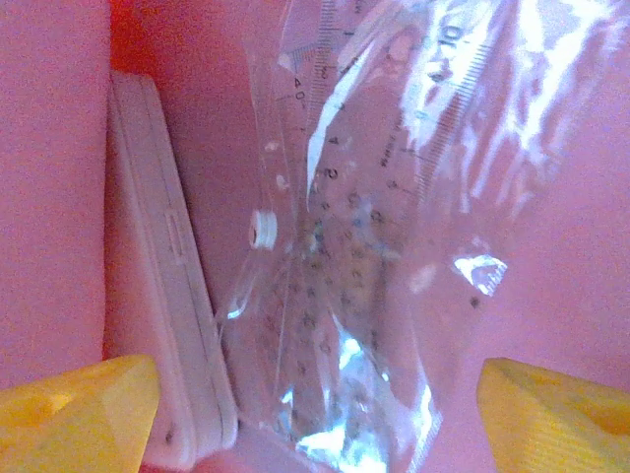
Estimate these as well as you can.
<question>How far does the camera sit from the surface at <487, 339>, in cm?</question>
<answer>The camera is 13.4 centimetres from the surface at <487, 339>.</answer>
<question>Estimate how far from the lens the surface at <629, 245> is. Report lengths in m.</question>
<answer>Approximately 0.108 metres.</answer>
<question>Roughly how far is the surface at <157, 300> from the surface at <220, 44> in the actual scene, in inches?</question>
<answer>Just about 5.0 inches.</answer>
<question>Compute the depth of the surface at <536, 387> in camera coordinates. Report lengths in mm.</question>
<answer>Around 75 millimetres.</answer>
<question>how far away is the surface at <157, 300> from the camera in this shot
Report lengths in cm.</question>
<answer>It's 18.7 centimetres away.</answer>
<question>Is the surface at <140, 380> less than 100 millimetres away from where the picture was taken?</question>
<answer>Yes</answer>
